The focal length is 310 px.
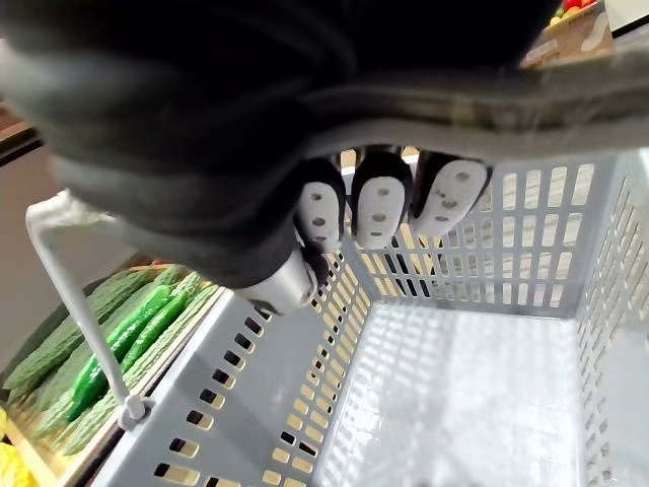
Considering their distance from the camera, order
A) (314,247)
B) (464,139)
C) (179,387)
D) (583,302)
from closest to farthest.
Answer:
(464,139) < (314,247) < (179,387) < (583,302)

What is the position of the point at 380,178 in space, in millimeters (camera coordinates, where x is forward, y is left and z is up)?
(82, -17, 21)

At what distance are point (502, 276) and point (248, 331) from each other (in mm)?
229

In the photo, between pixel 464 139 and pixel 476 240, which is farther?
pixel 476 240

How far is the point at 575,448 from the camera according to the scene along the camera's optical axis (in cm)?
22.1

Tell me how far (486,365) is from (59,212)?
1.060 ft

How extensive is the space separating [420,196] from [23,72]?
0.09 m

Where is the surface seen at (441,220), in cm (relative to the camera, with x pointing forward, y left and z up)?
(10.0, -4.1, 1.1)

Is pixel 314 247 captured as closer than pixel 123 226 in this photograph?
No

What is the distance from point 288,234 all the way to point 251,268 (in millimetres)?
13

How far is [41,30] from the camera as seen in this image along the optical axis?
0.04m

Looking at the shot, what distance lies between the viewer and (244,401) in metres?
0.21

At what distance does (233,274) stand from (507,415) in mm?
282

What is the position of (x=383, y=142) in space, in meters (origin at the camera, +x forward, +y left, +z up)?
(0.065, -0.014, 0.024)

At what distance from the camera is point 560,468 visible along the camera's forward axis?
0.715ft

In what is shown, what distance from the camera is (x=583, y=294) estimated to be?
0.25 m

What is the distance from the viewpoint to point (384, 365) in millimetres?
322

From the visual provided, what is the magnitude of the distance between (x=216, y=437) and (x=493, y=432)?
218 mm

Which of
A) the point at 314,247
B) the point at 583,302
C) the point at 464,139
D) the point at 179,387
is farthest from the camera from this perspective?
the point at 583,302

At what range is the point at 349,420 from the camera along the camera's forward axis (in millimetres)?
302

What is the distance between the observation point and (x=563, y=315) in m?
0.28

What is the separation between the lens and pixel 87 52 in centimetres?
3.8
